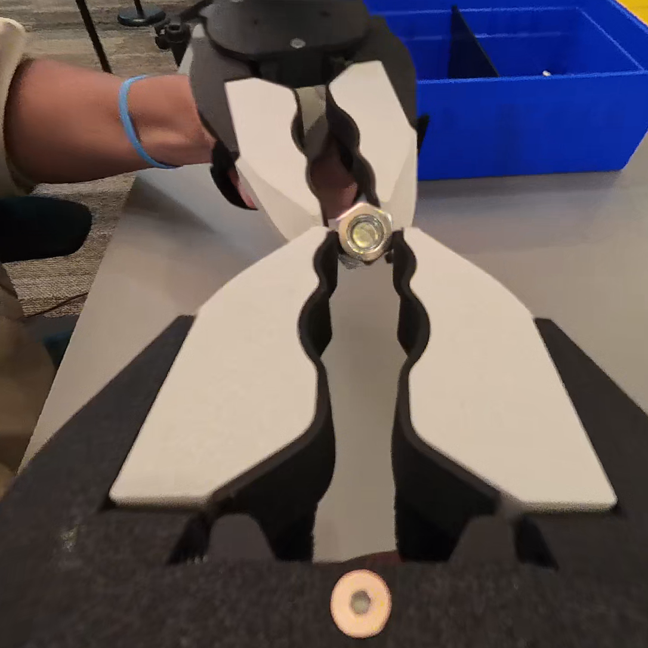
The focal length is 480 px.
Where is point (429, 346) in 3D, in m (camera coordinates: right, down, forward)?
(0.020, 0.003, 0.086)

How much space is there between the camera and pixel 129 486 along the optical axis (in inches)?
2.75

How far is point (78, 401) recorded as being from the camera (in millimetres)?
317

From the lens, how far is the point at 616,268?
345mm

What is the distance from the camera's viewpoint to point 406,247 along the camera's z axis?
11.3cm

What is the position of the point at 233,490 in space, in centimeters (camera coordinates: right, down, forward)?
(-1.1, 2.1, 6.8)

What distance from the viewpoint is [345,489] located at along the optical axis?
10.68 inches

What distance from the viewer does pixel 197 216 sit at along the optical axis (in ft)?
1.35

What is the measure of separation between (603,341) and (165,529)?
1.060ft

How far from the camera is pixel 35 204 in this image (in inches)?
18.92

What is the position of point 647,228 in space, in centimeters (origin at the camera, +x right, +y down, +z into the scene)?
(27.1, -8.1, 36.8)

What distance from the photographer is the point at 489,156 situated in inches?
15.61

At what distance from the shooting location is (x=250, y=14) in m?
0.20
